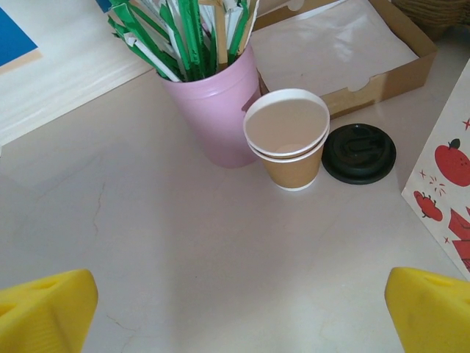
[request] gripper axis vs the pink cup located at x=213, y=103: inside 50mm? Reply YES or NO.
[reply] YES
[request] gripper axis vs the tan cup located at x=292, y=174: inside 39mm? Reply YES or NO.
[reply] NO
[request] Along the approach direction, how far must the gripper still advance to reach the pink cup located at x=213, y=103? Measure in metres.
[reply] 0.242m along the approach axis.
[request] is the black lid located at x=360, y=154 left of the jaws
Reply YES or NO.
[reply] NO
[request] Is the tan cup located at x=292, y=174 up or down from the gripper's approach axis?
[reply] Move the gripper down.
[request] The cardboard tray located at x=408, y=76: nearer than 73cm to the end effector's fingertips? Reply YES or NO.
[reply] YES
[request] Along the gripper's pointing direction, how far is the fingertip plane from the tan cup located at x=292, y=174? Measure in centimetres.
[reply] Approx. 22.3cm.
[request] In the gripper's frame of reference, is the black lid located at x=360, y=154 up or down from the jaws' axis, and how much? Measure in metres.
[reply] It's 0.056m down.
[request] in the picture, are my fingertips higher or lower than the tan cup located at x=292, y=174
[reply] In the picture, the fingertips appear lower than the tan cup located at x=292, y=174.
